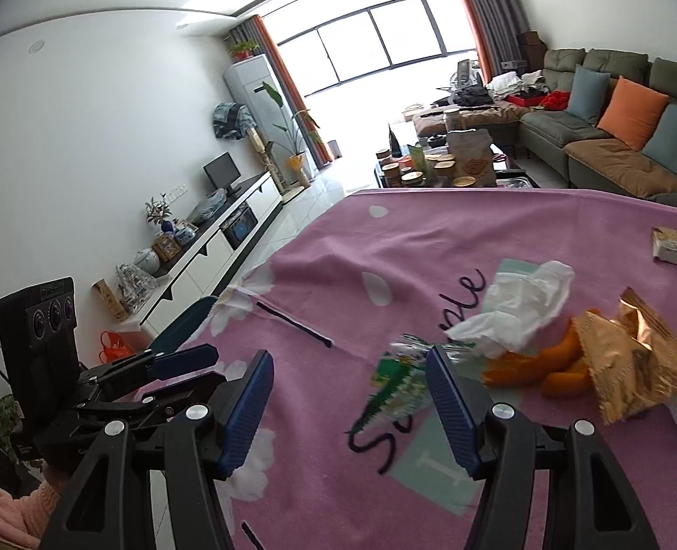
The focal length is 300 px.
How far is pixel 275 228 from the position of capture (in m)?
2.621

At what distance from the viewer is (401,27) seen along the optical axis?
3.391m

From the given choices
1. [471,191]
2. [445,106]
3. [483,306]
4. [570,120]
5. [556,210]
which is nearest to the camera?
[483,306]

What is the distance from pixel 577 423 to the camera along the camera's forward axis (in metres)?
0.057

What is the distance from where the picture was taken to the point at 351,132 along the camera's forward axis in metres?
4.282

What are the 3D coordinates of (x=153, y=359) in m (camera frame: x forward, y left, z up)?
(0.193, 0.143, -0.064)

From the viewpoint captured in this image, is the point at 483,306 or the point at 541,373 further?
the point at 483,306

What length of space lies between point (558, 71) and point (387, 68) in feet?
9.893

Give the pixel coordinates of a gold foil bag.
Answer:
(633, 361)

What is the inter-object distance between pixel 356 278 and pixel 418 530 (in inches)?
8.19

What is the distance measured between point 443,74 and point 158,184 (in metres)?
4.199

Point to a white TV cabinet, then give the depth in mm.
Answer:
(210, 254), 1964 mm

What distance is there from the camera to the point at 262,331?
0.897 ft

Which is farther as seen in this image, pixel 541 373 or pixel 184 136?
pixel 184 136

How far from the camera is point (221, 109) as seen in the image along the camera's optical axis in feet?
8.622

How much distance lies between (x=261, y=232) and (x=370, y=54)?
3.574 metres

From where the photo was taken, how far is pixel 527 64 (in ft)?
6.855

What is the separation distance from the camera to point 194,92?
93.18 inches

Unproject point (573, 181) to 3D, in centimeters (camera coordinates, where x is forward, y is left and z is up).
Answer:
(115.7, -122.4, 50.2)
